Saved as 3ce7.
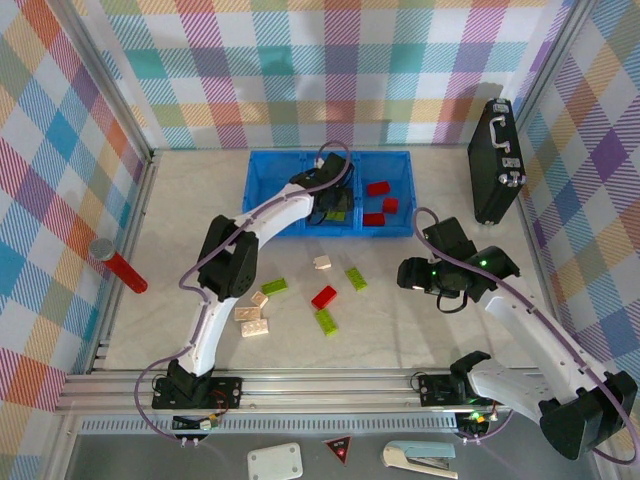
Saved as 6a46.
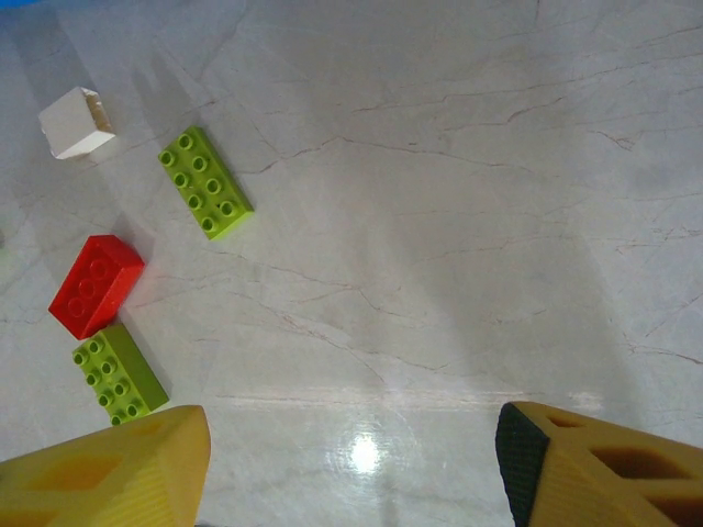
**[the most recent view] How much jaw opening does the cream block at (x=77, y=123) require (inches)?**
1.6 in

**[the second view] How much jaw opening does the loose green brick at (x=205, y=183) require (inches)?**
1.3 in

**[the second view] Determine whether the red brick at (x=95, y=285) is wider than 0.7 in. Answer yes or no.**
Yes

